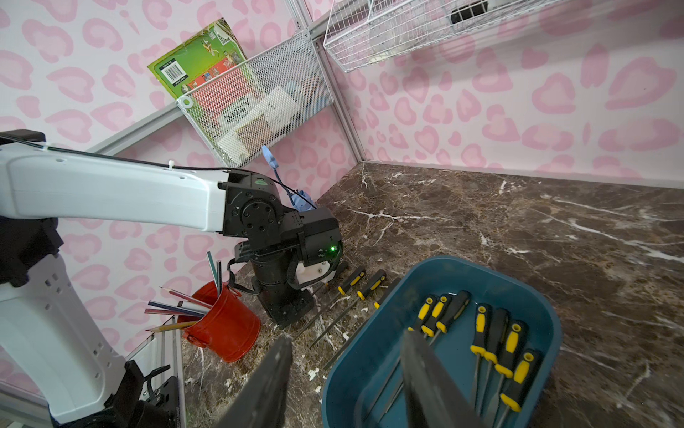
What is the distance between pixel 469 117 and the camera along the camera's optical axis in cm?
52.2

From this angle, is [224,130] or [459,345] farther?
[224,130]

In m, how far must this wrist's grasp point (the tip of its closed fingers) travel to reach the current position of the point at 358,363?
0.25

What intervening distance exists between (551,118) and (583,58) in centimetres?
9.0

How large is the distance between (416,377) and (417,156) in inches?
26.78

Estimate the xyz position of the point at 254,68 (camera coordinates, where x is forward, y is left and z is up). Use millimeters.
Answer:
(565, 200, 322)

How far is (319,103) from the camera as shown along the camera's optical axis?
2.179ft

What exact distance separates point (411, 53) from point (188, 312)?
2.198 ft

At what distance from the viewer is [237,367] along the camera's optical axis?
0.44 metres

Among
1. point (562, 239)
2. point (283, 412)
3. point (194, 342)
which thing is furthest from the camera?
point (194, 342)

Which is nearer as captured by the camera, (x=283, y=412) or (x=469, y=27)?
(x=283, y=412)

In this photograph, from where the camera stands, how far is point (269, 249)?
30.6 centimetres

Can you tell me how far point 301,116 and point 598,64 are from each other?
22.02 inches

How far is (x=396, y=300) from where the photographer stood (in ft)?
1.08

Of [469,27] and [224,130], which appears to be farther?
[224,130]

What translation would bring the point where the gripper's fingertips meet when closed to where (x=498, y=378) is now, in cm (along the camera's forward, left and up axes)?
(16.9, -17.0, -11.7)

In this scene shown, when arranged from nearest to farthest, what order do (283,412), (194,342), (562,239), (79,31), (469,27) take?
(283,412)
(469,27)
(562,239)
(194,342)
(79,31)

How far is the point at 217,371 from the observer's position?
1.496 feet

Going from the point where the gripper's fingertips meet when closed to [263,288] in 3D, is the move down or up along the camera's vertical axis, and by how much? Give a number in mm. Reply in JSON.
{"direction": "down", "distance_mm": 48}

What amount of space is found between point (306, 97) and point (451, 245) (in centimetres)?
49.9

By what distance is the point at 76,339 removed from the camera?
286 mm

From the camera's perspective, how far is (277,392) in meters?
0.08

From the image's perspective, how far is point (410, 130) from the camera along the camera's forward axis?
2.164ft

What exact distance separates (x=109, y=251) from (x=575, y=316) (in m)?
0.87

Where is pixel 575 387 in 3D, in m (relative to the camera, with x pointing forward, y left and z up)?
(0.236, -0.234, -0.160)

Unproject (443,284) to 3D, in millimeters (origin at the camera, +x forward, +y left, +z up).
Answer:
(355, -154, -97)

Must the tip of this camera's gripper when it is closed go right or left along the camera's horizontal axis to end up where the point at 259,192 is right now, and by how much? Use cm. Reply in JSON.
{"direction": "left", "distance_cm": 9.5}
